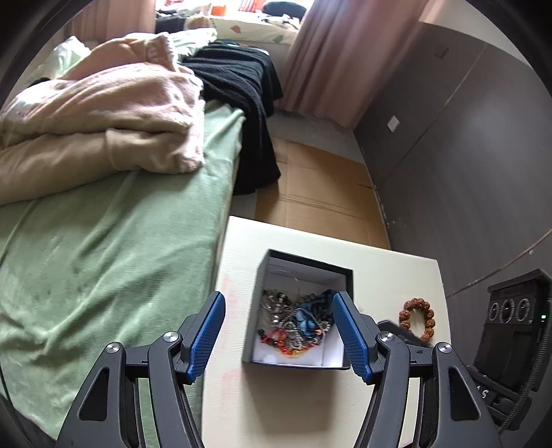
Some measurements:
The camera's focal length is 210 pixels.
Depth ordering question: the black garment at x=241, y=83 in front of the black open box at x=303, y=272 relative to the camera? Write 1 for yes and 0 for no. 0
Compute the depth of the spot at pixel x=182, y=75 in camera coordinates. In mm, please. 304 millimeters
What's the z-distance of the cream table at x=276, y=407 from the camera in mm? 185 millimeters
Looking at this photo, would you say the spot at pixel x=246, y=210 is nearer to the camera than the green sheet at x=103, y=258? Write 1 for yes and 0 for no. 0
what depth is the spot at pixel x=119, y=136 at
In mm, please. 223 millimeters
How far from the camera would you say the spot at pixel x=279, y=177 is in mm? 928 millimeters
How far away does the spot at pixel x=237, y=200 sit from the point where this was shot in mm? 865 millimeters
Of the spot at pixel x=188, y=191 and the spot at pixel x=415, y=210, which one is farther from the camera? the spot at pixel x=415, y=210
